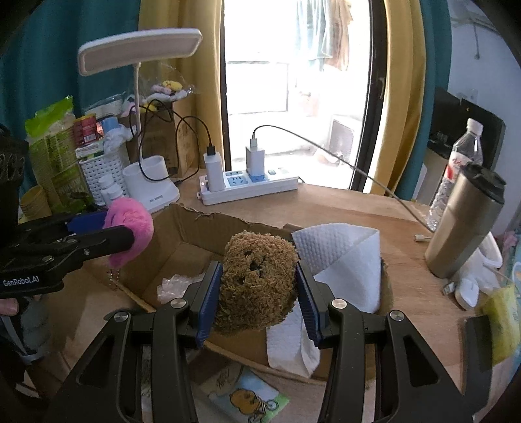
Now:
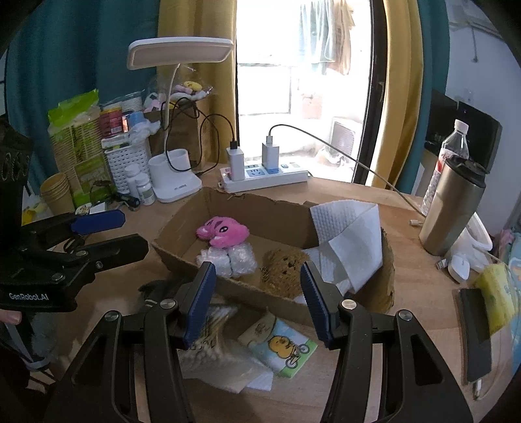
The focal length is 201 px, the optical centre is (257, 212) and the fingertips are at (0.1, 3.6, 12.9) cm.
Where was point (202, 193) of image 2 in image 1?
[168, 211]
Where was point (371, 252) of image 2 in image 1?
[366, 292]
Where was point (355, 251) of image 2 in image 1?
[346, 288]
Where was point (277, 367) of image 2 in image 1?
[238, 422]
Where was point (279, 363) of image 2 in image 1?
[242, 419]
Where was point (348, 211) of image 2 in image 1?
[340, 239]
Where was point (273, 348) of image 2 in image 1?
[235, 403]
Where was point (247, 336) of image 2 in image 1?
[208, 385]
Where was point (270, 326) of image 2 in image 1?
[234, 378]
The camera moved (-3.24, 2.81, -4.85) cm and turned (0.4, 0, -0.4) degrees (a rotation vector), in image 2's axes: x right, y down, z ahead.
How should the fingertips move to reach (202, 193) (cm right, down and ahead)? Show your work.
Match in image 1: (168, 211)
Lens distortion: too large to triangulate
Depth by eye ~ 29.1 cm
Right of the camera ~ -8.2 cm
Down from the camera ~ -2.9 cm
From the fingertips = (right, down, depth) - fingertips = (-8.2, -2.9, 29.1) - (0.1, 3.6, 12.9) = (-8.3, -6.5, 16.2) cm
If I closed now, would that point be between the fingertips? no
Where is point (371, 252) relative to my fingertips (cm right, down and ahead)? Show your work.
Match in image 1: (366, 292)
Lens distortion: too large to triangulate
Depth by eye ~ 19.6 cm
Right of the camera ~ 12.8 cm
Down from the camera ~ 4.4 cm
From the fingertips = (right, down, depth) - fingertips = (12.8, 4.4, 19.6) - (0.1, 3.6, 12.9) = (12.7, 0.8, 6.7) cm
If I closed now, would that point be between the fingertips? no
